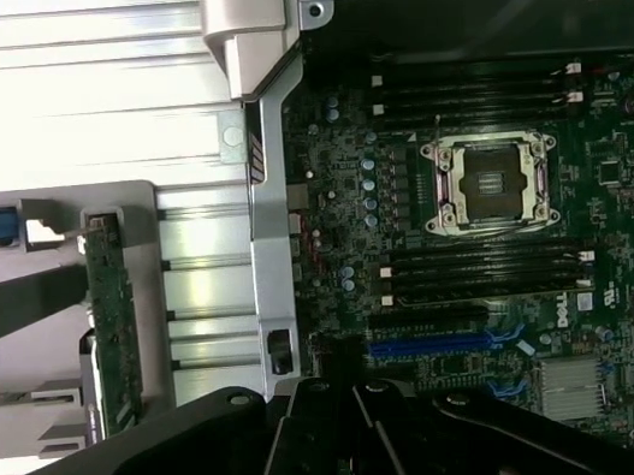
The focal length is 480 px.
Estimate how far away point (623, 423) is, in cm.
36.0
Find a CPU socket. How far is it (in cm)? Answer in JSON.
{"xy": [492, 173], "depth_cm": 35.0}
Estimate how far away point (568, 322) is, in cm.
35.7
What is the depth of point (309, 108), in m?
0.348
